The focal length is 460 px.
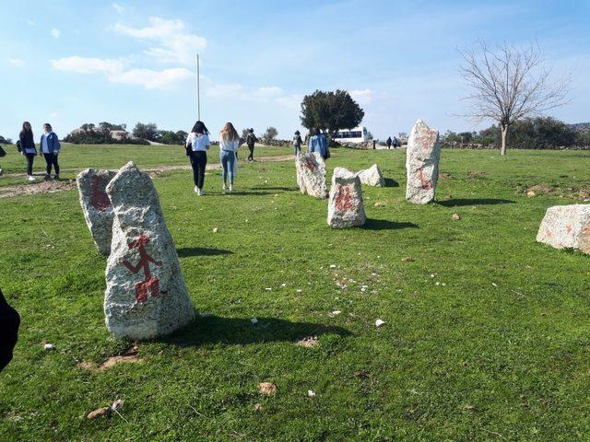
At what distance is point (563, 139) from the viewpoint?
187ft

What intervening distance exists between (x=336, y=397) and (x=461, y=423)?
1.13 meters

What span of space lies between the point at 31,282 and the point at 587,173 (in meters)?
21.8

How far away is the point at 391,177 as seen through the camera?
1964 centimetres

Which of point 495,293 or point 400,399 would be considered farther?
point 495,293

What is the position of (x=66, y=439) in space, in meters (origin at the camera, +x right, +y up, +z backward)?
(-1.95, -1.87, -3.91)

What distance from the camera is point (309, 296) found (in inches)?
265

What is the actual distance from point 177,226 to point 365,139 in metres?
62.9

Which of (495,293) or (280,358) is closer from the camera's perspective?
(280,358)

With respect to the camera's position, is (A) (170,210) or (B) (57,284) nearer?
(B) (57,284)

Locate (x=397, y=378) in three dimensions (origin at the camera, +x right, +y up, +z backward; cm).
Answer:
(105, -162, -469)

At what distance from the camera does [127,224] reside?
17.8 feet

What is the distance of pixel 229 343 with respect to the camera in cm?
534

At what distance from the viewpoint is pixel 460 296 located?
6.75 metres

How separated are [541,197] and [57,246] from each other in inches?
569

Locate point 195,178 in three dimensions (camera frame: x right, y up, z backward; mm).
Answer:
(-3406, 1473, -15711)

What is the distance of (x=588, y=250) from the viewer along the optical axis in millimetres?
8773

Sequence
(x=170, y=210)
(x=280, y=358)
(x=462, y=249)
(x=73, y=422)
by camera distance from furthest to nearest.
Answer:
1. (x=170, y=210)
2. (x=462, y=249)
3. (x=280, y=358)
4. (x=73, y=422)

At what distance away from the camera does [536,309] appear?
638 centimetres

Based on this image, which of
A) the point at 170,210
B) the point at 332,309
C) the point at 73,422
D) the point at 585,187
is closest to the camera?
the point at 73,422

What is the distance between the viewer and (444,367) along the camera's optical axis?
4891 millimetres

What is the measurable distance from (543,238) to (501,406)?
21.2 feet

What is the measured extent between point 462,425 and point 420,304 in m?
2.50
